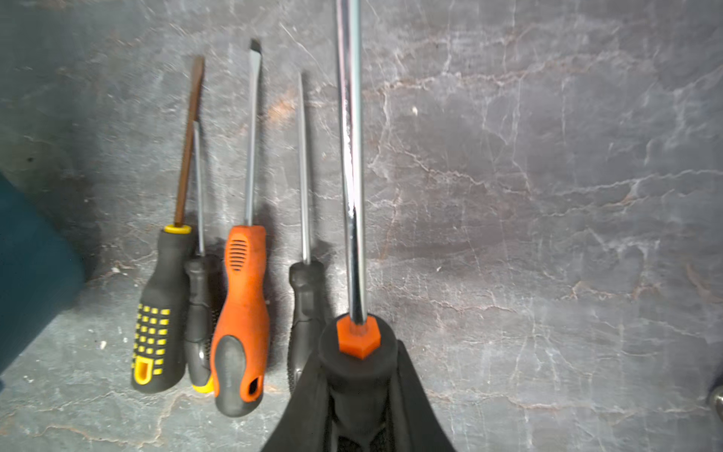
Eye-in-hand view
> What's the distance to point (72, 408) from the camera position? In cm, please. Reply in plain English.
Point (72, 408) lies at roughly 19.1 cm from the camera.
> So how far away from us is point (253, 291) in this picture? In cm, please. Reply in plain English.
The distance from the camera to point (253, 291) is 14.3 cm.
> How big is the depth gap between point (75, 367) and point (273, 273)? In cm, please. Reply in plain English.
In this image, point (75, 367) is behind point (273, 273) by roughly 2.6 cm.
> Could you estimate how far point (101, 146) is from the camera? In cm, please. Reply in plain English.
From where the picture was taken, point (101, 146) is about 16.8 cm away.
